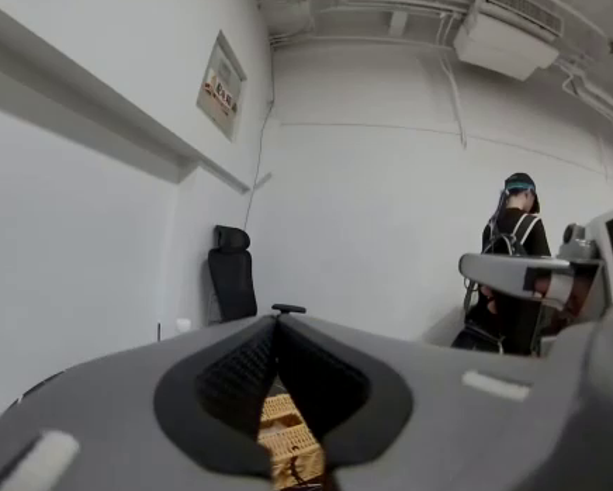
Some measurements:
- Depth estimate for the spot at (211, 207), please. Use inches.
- approximately 44.2 in
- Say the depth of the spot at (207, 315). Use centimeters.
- approximately 124.2 cm
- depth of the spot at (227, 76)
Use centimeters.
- approximately 96.8 cm
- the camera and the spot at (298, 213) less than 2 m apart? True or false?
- true
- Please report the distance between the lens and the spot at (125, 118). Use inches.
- approximately 19.7 in
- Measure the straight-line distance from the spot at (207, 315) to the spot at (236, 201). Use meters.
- approximately 0.816 m
